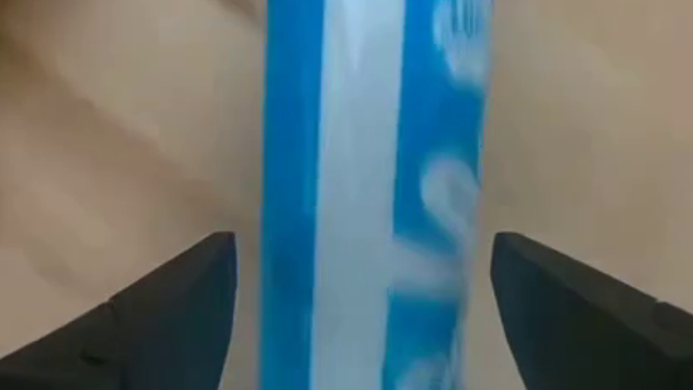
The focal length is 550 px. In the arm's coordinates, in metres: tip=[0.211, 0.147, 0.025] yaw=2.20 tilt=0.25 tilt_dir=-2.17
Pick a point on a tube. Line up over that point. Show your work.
Tube: pixel (371, 159)
Spot straight below the gripper: (369, 253)
Error right in the image ≈ 0.000 m
Error up in the image ≈ 0.020 m
Image right, in the arm's axes = (cos(yaw), sin(yaw)) = (cos(2.20), sin(2.20)) = (-0.589, 0.808)
Image up, in the arm's axes = (-sin(yaw), cos(yaw)) = (-0.808, -0.589)
Move = error right × image right + error up × image up = 0.000 × (-0.589, 0.808) + 0.020 × (-0.808, -0.589) = (-0.016, -0.012) m
Target = tip + move = (0.211, 0.147) + (-0.016, -0.012) = (0.195, 0.135) m
Distance to move = √((-0.016)² + (-0.012)²) = 0.02000 m
Already lined up (within 0.02 m)? 0.02000 ≥ 0.02, so no
